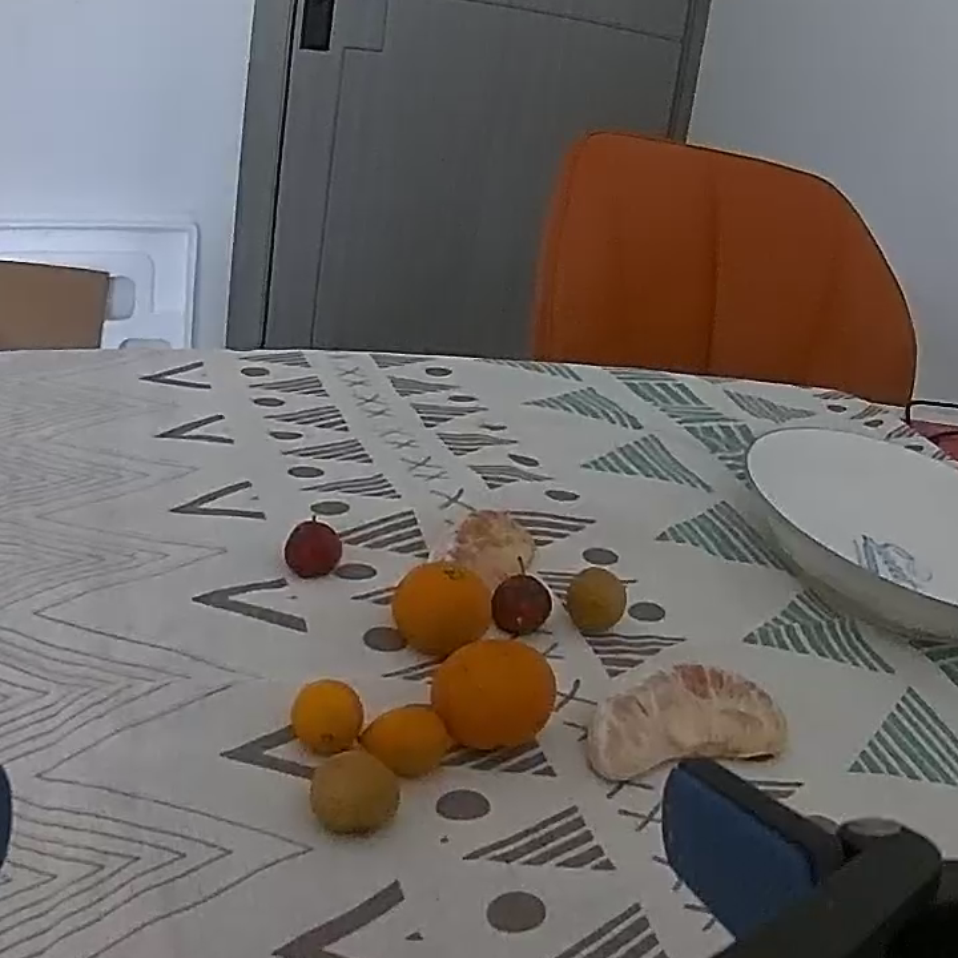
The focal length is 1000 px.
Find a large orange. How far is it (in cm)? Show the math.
Position in the image: (495, 689)
Endpoints: (433, 698), (555, 690)
Size in pixels = √((555 - 433)² + (698 - 690)²) = 122 px
Real size ≈ 4.3 cm
Distance = focal length × real size / size in pixels = 1000 × 4.3 / 122 = 35.2 cm
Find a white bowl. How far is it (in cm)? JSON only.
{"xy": [886, 527], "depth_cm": 52.6}
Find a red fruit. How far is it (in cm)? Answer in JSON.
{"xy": [310, 551], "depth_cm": 42.4}
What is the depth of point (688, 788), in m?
0.127
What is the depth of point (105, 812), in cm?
29.6
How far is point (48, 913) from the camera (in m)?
0.257
